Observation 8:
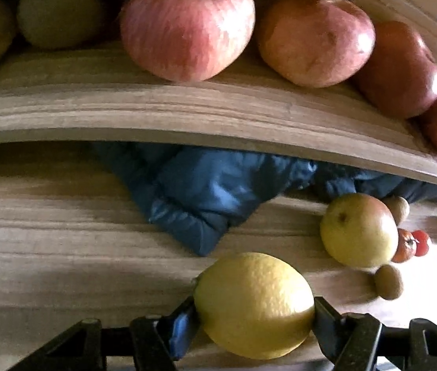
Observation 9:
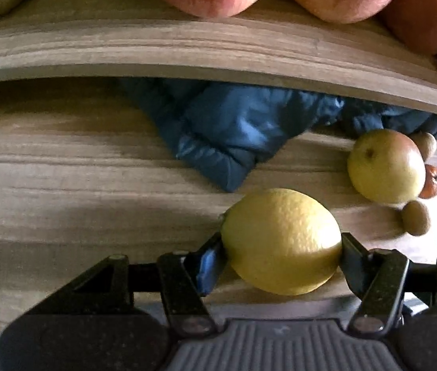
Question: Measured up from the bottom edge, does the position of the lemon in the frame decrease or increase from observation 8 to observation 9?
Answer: Increase.

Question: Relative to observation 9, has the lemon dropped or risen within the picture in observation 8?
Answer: Dropped.

